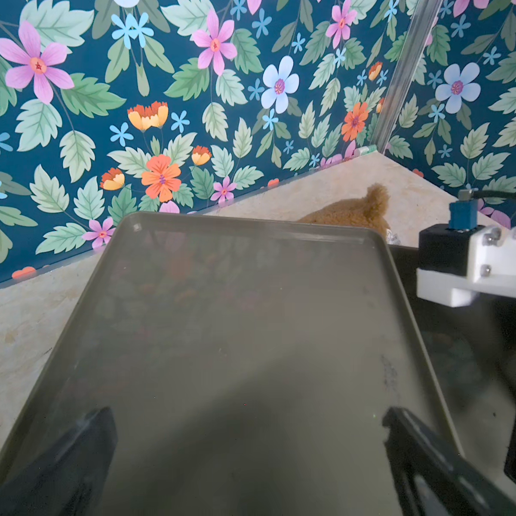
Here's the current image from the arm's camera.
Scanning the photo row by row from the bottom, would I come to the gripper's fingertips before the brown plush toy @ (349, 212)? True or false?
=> True.
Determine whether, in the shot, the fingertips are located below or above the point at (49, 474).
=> Above.
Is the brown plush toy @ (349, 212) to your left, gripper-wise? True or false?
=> False.
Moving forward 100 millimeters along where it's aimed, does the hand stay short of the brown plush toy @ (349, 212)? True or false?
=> True.
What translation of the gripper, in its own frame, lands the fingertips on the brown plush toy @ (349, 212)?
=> 121 millimeters right; 27 millimeters down; 290 millimeters forward.
